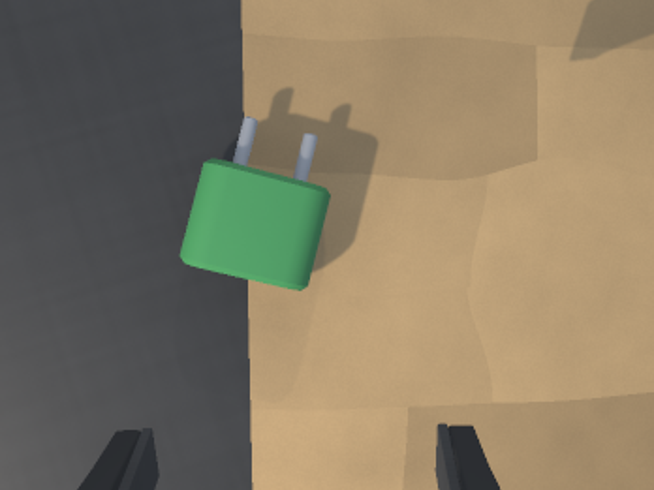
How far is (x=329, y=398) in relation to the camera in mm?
229

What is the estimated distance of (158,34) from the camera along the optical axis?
0.218 metres

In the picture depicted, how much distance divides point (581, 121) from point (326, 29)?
0.308ft

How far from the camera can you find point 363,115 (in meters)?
0.228

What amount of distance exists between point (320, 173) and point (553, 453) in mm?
125

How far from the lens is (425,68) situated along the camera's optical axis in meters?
0.230

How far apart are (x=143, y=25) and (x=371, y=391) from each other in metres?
0.138

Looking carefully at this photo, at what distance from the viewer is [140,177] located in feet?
0.719

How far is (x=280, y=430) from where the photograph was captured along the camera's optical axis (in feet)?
0.746

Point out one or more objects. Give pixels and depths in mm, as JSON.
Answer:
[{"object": "plug", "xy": [256, 218], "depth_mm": 206}]

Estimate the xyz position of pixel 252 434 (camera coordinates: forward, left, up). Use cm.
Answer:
(22.6, 2.4, -6.0)

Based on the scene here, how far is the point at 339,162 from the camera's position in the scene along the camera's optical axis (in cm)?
22.7

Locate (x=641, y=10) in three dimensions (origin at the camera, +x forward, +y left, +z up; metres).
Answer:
(0.241, -0.111, 0.083)

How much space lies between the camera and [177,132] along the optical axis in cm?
22.0
